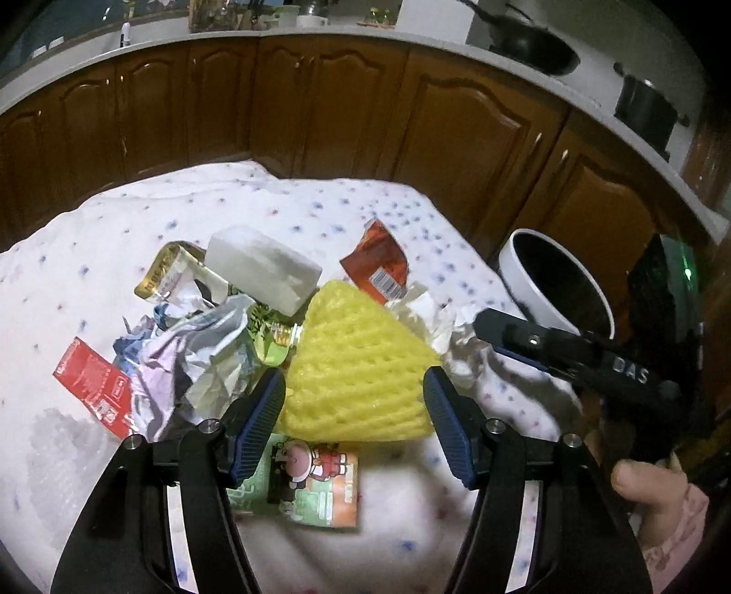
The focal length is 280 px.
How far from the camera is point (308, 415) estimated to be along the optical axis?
0.354 ft

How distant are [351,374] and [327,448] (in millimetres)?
46

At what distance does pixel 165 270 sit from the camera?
6.70 inches

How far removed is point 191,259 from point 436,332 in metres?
0.17

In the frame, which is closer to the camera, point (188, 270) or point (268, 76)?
point (188, 270)

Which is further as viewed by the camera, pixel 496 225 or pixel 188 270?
pixel 496 225

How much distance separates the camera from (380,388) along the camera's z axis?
4.57 inches

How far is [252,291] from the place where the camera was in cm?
18.2

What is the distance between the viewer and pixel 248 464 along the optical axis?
71mm

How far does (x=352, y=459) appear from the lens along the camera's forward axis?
0.410 ft

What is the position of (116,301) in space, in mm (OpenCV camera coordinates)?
(-203, 0, 180)

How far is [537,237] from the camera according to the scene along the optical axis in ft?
1.16

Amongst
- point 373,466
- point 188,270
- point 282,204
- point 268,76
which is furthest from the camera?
point 268,76

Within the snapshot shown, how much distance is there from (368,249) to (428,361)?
0.11m

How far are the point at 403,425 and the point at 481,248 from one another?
717mm

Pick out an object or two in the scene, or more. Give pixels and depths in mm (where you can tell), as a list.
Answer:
- red packet (92,384)
- white foam block (262,270): 181 mm
- orange wrapper (378,262): 221 mm
- dotted white cloth (136,219): 245 mm
- cartoon packet (315,479): 116 mm
- yellow foam net (360,365)

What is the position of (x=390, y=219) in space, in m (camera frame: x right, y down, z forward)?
(0.046, -0.098, 0.327)

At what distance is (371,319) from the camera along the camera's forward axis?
128 mm
